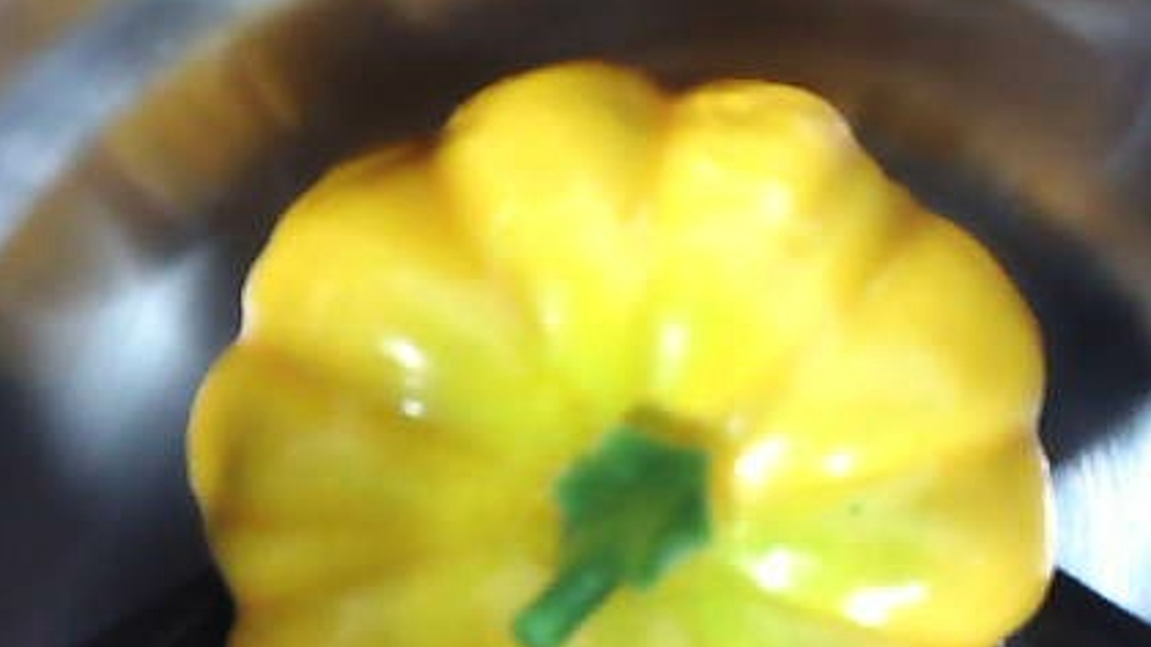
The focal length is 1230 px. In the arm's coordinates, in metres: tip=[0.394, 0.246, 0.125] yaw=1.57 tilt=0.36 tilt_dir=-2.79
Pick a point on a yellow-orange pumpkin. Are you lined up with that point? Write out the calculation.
Yellow-orange pumpkin: at (631, 492)
Spot straight below the gripper: (634, 594)
Error right in the picture ~ 0.002 m
Error up in the picture ~ 0.015 m
Picture right, in the arm's axes = (cos(yaw), sin(yaw)) = (cos(1.57), sin(1.57)) = (0.001, 1.000)
Picture up, in the arm's axes = (-sin(yaw), cos(yaw)) = (-1.000, 0.001)
Move = error right * picture right + error up * picture up = 0.002 * (0.001, 1.000) + 0.015 * (-1.000, 0.001) = (-0.015, 0.002) m
New position = tip + move = (0.394, 0.246) + (-0.015, 0.002) = (0.379, 0.248) m
Distance to move = sqrt((-0.015)**2 + 0.002**2) = 0.015 m
Lined up (within 0.02 m)? 0.015 < 0.02, so yes
